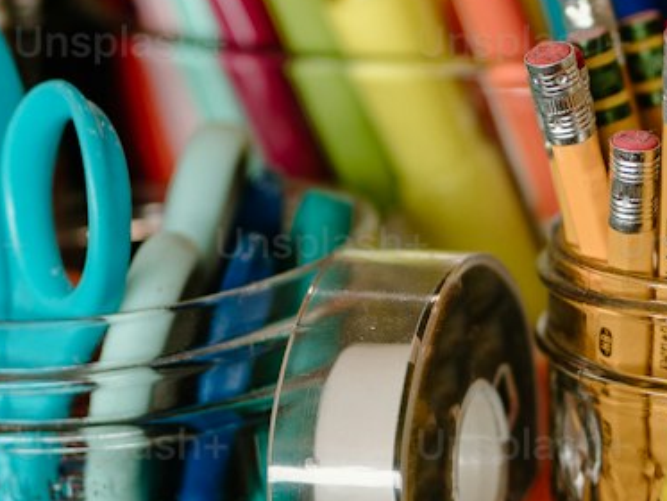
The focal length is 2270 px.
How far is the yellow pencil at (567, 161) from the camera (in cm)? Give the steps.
Edge pixels: (549, 41), (599, 259)
Physical span across the line of sight ≈ 4.2 cm
Span in the image = sqrt((599 - 549)^2 + (259 - 41)^2) = 224 px
Distance = focal length * physical span / span in the image = 2270 * 4.2 / 224 = 42.6 cm
